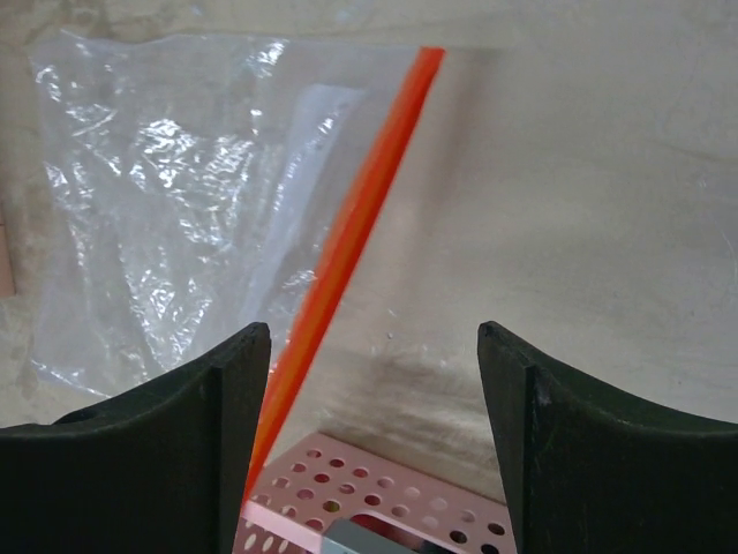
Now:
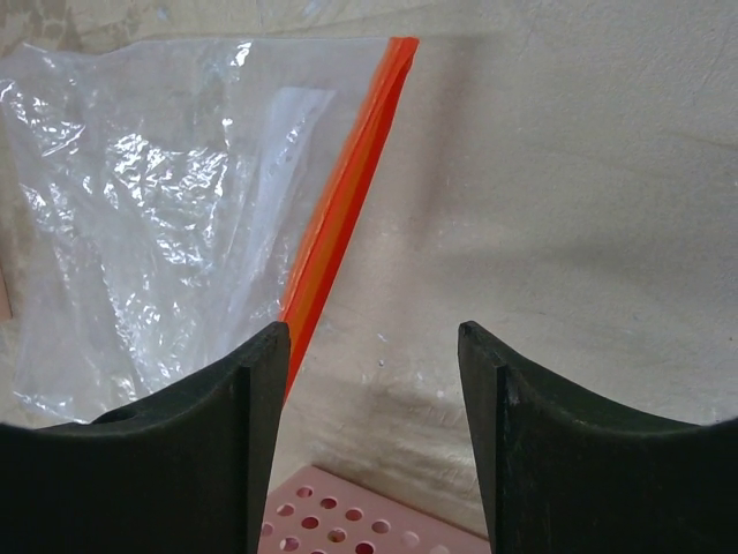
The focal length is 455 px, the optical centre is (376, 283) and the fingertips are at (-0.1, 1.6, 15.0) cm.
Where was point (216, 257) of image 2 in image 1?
[236, 237]
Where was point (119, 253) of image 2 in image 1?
[138, 231]
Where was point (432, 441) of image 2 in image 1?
[434, 407]
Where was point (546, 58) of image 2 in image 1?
[548, 72]
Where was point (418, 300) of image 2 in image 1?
[427, 279]
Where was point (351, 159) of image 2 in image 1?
[380, 152]
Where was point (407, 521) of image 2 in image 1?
[407, 479]
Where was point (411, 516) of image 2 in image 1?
[410, 475]
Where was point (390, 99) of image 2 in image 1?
[418, 101]
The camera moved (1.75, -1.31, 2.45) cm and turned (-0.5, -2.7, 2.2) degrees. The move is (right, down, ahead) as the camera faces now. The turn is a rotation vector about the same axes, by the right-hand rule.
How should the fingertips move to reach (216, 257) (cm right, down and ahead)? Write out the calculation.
Same point in image 1: (236, 237)
Lens distortion: small
Without the rotation = (236, 237) rotated by (0.5, 2.7, -2.2) degrees = (257, 239)
Parallax in x = 257 − 216 = 41 px
Pixels from centre = 257 − 376 = -119 px
Depth = (focal length × move right − pixels from centre × move ahead) ÷ parallax = (455 × 1.75 − (-119) × 2.45) ÷ 41 = (796.25 − (-291.55)) ÷ 41 = 1087.8 ÷ 41 = 26.5 cm
Right of the camera = (x − centre x) × depth ÷ focal length = (216 − 376) × 26.5 ÷ 455 = -9.3 cm
Down from the camera = (y − centre y) × depth ÷ focal length = (257 − 283) × 26.5 ÷ 455 = -1.5 cm
From the fingertips = (right, down, depth) − fingertips = (-9.3, -1.5, 26.5) − (-0.1, 1.6, 15.0) = (-9.2, -3.1, 11.5) cm
If I closed now, would that point be between the fingertips? no
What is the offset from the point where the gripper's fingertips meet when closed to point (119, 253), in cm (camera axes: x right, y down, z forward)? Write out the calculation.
Same point in image 1: (138, 231)
Lens distortion: small
Without the rotation = (138, 231) rotated by (0.5, 2.7, -2.2) degrees = (163, 237)
Parallax in x = 163 − 119 = 44 px
Pixels from centre = 163 − 376 = -213 px
Depth = (focal length × move right − pixels from centre × move ahead) ÷ parallax = (455 × 1.75 − (-213) × 2.45) ÷ 44 = (796.25 − (-521.85)) ÷ 44 = 1318.1 ÷ 44 = 30.0 cm
Right of the camera ≈ -17.2 cm
Down from the camera ≈ -2.0 cm
From the fingertips = (right, down, depth) − fingertips = (-17.2, -2.0, 30.0) − (-0.1, 1.6, 15.0) = (-17.1, -3.6, 15.0) cm
If I closed now, would that point be between the fingertips? no
